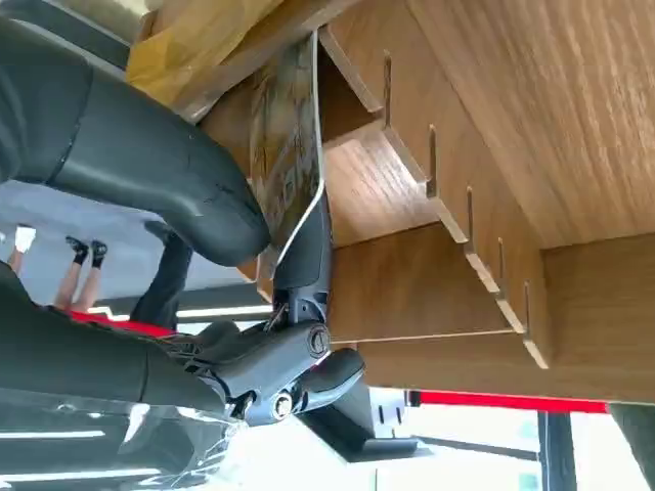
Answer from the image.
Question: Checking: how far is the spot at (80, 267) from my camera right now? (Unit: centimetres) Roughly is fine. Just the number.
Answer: 322

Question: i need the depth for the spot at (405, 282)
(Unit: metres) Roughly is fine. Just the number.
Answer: 0.21

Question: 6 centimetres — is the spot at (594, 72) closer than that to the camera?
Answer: No.

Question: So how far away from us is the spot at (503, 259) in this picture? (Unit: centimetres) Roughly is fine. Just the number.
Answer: 16

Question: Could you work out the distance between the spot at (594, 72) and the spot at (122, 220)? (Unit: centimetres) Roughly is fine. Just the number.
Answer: 283

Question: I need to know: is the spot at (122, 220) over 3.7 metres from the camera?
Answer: No.

